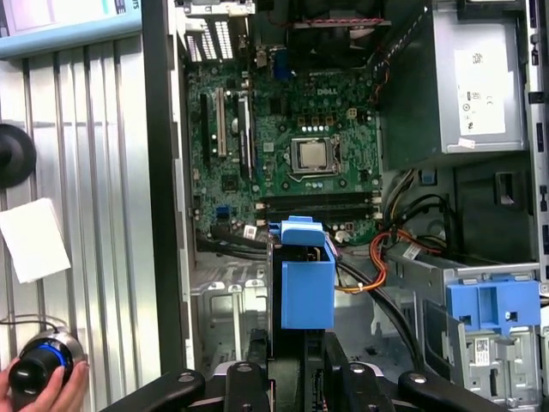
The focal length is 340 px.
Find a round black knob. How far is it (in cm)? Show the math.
Location: (31, 372)
Edge pixels: (21, 358), (48, 381)
Apparent size = sqrt((48 - 21)**2 + (381 - 358)**2) = 35 px
Actual size ~ 4.1 cm
Depth = focal length * actual size / apparent size = 340 * 4.1 / 35 = 39.8 cm
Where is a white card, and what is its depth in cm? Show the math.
Location: (29, 227)
Edge pixels: (22, 206), (45, 276)
Apparent size = sqrt((45 - 22)**2 + (276 - 206)**2) = 74 px
Actual size ~ 9.6 cm
Depth = focal length * actual size / apparent size = 340 * 9.6 / 74 = 44.1 cm
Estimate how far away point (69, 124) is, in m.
0.445
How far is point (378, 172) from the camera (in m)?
0.445
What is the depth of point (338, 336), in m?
0.457
